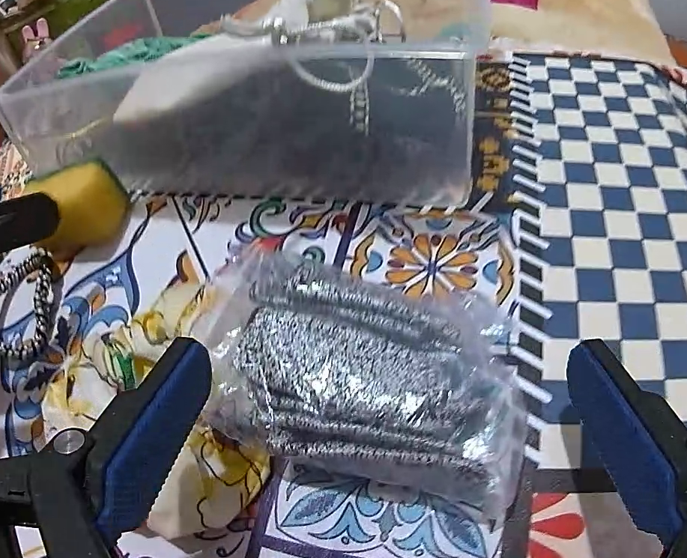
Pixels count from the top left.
[request] From where this photo was taken, how far away is the patterned tablecloth near column 625, row 212? Roughly is fine.
[reply] 16cm
[request] Quick one: point column 652, row 376 or point column 367, row 123, which is farther out from the camera?
[reply] point column 367, row 123
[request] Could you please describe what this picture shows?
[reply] A gripper with blue-padded jaws is positioned over a colourfully patterned surface holding a grey, fuzzy-looking bundle in clear plastic wrap, a yellow and green sponge, a beaded loop, a yellow and white floral fabric item and a see-through container of assorted things.
[request] Any idea how far the patterned tablecloth near column 625, row 212 is from point column 264, row 410? Roughly is fine.
[reply] 16cm
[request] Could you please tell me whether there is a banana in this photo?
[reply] No, there isn't.
[request] From where this photo was taken, how far away is point column 264, row 410? Roughly is fine.
[reply] 12cm
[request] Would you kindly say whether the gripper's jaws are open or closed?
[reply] The gripper's jaws are open.
